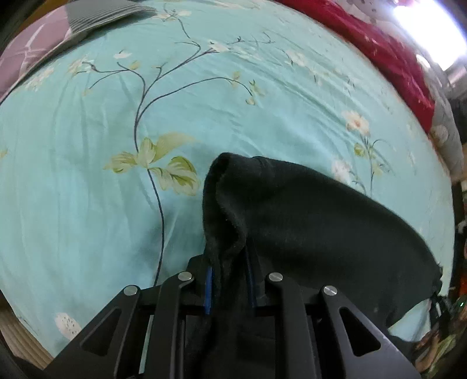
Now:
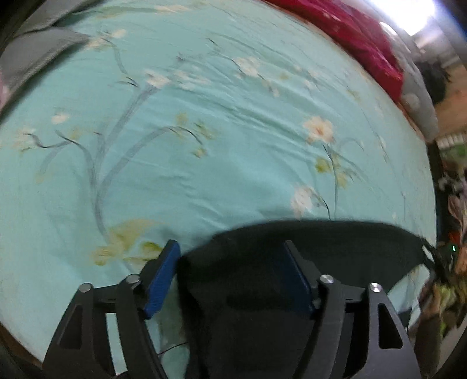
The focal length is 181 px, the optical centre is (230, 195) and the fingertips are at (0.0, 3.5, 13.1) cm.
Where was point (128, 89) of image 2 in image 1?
[190, 46]
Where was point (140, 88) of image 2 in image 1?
[201, 48]
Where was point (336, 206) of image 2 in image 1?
[371, 191]
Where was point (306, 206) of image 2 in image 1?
[345, 178]
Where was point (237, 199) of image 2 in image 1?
[281, 148]
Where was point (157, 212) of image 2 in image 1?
[199, 134]
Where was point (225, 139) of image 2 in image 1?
[274, 100]
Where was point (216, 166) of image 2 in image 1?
[264, 115]
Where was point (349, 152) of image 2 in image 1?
[383, 151]
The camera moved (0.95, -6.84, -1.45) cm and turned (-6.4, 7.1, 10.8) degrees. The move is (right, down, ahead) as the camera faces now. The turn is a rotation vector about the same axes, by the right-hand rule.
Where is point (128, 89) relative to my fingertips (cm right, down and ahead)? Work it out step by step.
Match in image 1: (190, 46)
Lens distortion: too large to triangulate
Estimated depth ~ 14.5 cm
Right of the camera ~ -11.0 cm
Down from the camera ~ -11.4 cm
From the fingertips = (right, down, depth) - fingertips = (-11.0, -11.4, 14.5) - (0.0, 3.5, 13.1) = (-11.0, -14.9, 1.4) cm
Would closing now pinch that exact spot? no
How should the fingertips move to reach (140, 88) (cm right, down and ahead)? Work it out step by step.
Match in image 1: (201, 48)
Lens distortion: too large to triangulate
Estimated depth ~ 14.9 cm
Right of the camera ~ -9.6 cm
Down from the camera ~ -11.4 cm
From the fingertips = (right, down, depth) - fingertips = (-9.6, -11.4, 14.9) - (0.0, 3.5, 13.1) = (-9.6, -14.9, 1.8) cm
Would closing now pinch that exact spot? no
